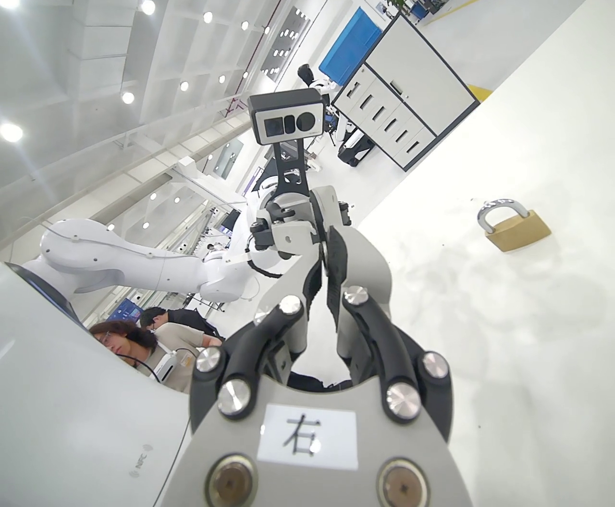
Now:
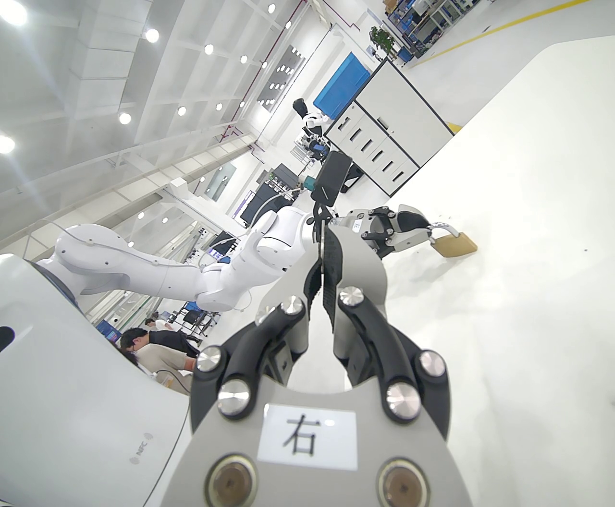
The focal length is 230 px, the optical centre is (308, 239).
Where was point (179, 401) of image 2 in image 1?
[182, 403]
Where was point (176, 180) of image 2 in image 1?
[184, 159]
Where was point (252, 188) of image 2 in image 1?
[260, 165]
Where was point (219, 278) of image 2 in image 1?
[221, 267]
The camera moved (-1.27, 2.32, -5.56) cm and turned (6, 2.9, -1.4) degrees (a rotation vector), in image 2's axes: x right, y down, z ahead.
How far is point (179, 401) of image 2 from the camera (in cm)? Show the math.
Match in image 1: (182, 403)
Lens distortion: too large to triangulate
Depth by eye ~ 37.2 cm
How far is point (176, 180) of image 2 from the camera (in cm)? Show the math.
Match in image 1: (184, 159)
Lens distortion: small
Without the rotation = (184, 159) rotated by (-6, -2.9, 1.4) degrees = (174, 180)
Parallax in x = 174 - 176 = -2 px, too small to triangulate
Depth by eye ~ 556.0 cm
